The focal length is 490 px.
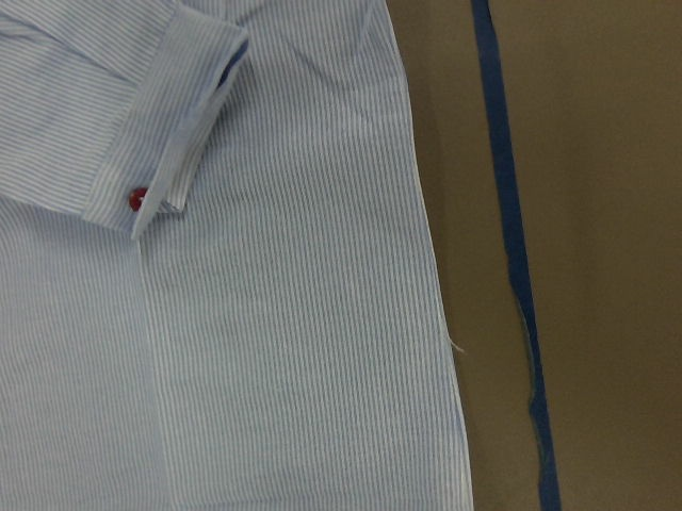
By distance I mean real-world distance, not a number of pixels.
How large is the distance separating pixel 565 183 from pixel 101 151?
23.1cm

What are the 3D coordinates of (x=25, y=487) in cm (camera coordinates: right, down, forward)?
(-17.0, 12.5, 26.3)

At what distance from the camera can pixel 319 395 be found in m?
0.25

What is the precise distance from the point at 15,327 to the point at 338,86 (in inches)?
8.43

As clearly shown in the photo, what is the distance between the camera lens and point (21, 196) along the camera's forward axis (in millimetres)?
253

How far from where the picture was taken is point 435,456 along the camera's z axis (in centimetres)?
24.3

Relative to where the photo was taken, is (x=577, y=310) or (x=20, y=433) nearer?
(x=577, y=310)

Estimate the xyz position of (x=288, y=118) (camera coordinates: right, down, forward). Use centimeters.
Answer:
(-2.7, -6.9, 24.9)

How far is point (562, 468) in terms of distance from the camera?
0.804 feet

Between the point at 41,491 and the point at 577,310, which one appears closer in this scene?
the point at 577,310

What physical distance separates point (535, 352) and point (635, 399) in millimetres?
53

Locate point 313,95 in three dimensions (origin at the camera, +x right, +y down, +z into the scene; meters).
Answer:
(-0.014, -0.080, 0.247)

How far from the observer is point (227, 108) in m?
0.25

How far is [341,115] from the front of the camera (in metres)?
0.25

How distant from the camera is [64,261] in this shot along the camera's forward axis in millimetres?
262

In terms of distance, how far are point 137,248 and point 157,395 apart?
0.253 feet

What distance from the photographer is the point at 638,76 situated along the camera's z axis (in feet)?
0.76

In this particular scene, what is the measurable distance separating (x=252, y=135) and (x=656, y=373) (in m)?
0.23

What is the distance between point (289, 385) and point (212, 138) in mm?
133

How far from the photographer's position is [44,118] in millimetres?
259
